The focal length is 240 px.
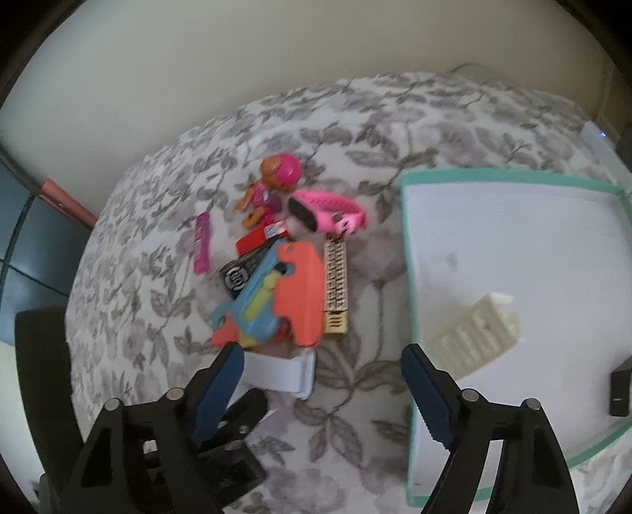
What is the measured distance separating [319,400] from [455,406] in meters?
0.116

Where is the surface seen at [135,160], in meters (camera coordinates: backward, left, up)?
(-0.573, 0.627, 0.400)

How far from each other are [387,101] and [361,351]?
313 mm

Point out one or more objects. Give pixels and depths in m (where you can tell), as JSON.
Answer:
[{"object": "pink lighter", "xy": [202, 247], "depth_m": 0.247}, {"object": "toy pup", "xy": [277, 178], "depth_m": 0.213}, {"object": "pink wristband", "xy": [332, 210]}, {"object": "gold grid block", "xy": [336, 289], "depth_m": 0.168}, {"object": "cream ribbed block", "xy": [478, 332], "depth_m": 0.102}]

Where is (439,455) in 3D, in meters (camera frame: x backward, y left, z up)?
(-0.117, -0.081, -0.120)

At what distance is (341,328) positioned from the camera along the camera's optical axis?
15.8cm

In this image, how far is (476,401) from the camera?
65 mm

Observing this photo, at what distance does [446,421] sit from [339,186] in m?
0.213

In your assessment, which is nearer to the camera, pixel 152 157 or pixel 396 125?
pixel 396 125

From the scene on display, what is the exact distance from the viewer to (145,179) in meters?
0.440

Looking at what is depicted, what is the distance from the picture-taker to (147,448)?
186 mm

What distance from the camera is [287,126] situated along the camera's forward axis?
29.3 centimetres

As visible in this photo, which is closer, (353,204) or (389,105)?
(353,204)

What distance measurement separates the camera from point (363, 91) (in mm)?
283

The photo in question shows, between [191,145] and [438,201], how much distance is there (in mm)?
484

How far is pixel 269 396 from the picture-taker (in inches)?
6.84

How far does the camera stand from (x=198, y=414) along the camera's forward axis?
6.6 centimetres

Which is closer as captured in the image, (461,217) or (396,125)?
(461,217)
